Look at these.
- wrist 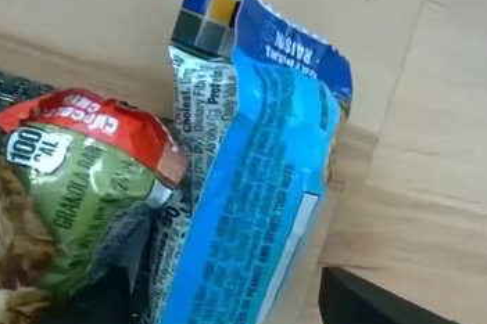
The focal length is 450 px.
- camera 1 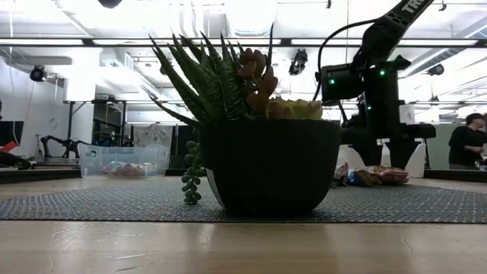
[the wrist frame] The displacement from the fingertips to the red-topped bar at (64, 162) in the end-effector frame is 3.2 cm left, 3.7 cm up and 2.2 cm back.
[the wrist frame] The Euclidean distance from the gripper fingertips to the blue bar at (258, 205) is 3.9 cm.
